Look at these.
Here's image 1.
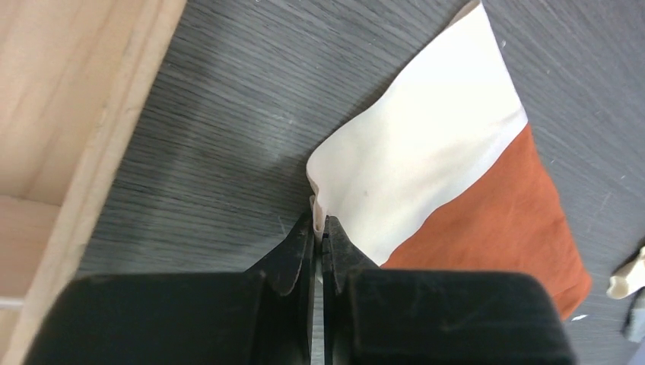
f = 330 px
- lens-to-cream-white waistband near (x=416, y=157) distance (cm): 16.3
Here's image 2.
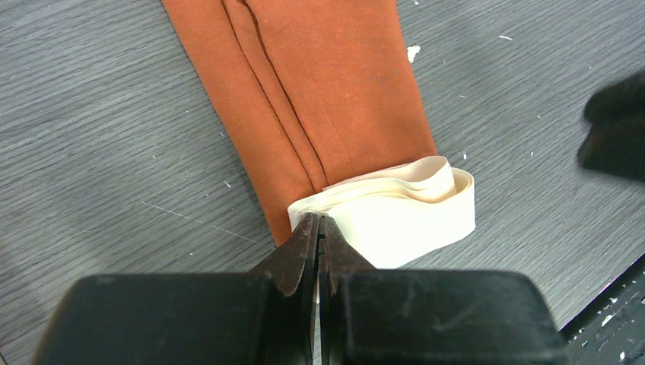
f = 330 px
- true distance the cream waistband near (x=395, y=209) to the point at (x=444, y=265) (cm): 5.7
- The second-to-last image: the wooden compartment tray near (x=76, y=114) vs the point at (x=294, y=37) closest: wooden compartment tray near (x=76, y=114)
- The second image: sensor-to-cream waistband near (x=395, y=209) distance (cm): 14.5
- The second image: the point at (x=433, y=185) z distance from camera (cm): 14.2
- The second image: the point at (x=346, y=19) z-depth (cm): 14.9
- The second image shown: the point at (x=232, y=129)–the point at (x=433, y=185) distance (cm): 9.0
